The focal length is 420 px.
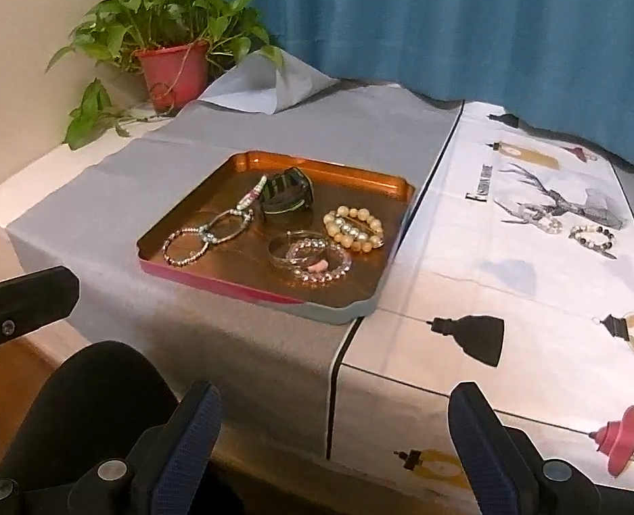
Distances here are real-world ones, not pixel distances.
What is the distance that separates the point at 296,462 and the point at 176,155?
0.503 metres

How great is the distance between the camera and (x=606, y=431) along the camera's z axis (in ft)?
0.803

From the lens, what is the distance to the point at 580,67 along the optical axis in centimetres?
58.8

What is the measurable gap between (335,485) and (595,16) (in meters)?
0.896

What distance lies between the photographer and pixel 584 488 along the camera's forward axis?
61mm

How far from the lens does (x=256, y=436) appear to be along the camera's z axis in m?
0.430

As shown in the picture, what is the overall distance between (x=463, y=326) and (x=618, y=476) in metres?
0.197

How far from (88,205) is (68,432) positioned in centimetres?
34.5

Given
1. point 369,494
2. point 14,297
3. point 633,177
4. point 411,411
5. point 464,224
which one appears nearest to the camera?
point 14,297

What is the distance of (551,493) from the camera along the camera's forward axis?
0.206 ft

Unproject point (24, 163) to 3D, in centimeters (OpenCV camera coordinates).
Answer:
(-55.9, -18.4, 63.8)

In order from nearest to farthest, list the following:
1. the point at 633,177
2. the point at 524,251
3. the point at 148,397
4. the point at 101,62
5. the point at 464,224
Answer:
the point at 148,397 → the point at 524,251 → the point at 464,224 → the point at 633,177 → the point at 101,62

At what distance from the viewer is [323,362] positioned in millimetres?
316

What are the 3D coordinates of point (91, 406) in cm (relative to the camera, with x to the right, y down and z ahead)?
(-18.3, 11.8, 28.5)

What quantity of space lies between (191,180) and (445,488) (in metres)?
0.485

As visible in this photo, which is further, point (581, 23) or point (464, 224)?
point (581, 23)

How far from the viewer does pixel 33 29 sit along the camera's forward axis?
542mm

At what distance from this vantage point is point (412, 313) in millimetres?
351

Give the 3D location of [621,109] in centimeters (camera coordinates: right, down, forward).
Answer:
(55.0, -27.9, 57.6)

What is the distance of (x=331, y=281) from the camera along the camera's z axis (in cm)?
38.4

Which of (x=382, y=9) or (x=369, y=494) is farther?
(x=382, y=9)

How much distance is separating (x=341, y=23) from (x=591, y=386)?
76.4cm

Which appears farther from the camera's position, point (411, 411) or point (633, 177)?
point (633, 177)
